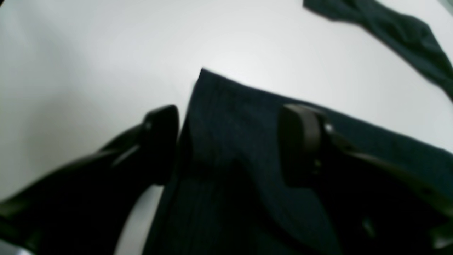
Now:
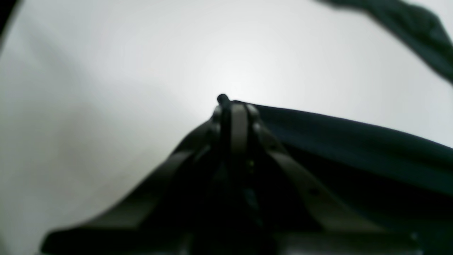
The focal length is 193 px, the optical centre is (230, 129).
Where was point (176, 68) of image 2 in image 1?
[177, 68]
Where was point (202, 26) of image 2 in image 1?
[209, 26]
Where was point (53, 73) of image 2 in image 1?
[27, 58]
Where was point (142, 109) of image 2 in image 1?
[134, 111]
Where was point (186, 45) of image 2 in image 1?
[190, 44]
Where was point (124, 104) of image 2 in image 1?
[112, 102]
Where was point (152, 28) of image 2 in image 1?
[153, 21]
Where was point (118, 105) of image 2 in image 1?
[105, 103]
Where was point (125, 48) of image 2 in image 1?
[120, 39]
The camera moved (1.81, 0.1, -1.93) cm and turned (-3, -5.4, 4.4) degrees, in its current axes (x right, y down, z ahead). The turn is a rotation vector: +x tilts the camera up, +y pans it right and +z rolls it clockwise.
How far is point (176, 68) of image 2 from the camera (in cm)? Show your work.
Same point in image 1: (177, 68)
Lens distortion: small
Corrected for the turn = (177, 68) rotated by (3, 5.4, -4.4) degrees = (191, 62)
Parallax in x = 191 - 176 = 15 px
Pixels from centre = 191 - 230 = -39 px
Depth = (focal length · move right - pixels from centre · move ahead) / parallax = (193 · 1.81 - (-39) · (-1.93)) / 15 = (349.33 - 75.27) / 15 = 274.06 / 15 = 18.3 cm
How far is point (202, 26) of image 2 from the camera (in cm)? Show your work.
Same point in image 1: (209, 26)
Lens distortion: small
Corrected for the turn = (209, 26) rotated by (3, 5.4, -4.4) degrees = (219, 15)
Parallax in x = 219 - 202 = 17 px
Pixels from centre = 219 - 230 = -11 px
Depth = (focal length · move right - pixels from centre · move ahead) / parallax = (193 · 1.81 - (-11) · (-1.93)) / 17 = (349.33 - 21.23) / 17 = 328.1 / 17 = 19.3 cm
